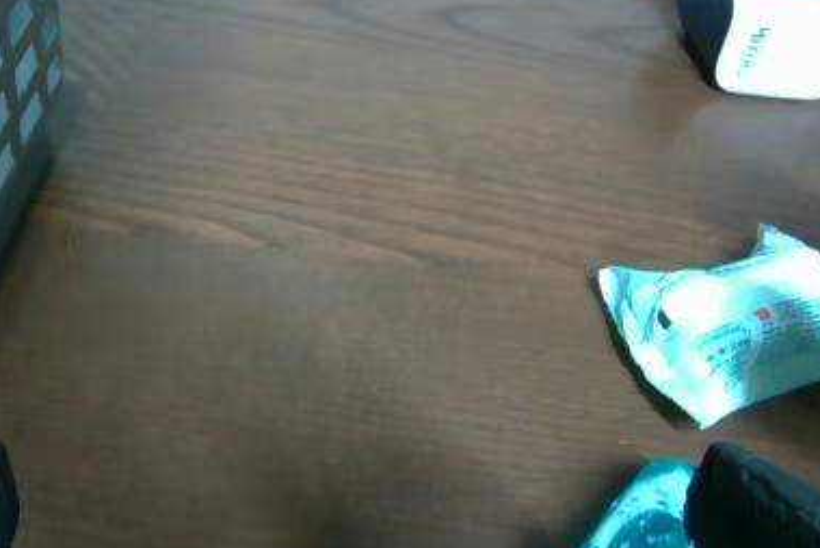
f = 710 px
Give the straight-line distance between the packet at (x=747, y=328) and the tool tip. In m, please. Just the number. 0.243
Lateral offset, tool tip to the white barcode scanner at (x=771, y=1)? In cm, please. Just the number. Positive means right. 25.4
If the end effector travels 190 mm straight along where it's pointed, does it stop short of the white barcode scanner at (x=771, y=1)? Yes.
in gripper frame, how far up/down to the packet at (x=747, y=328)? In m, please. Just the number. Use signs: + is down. 0.084
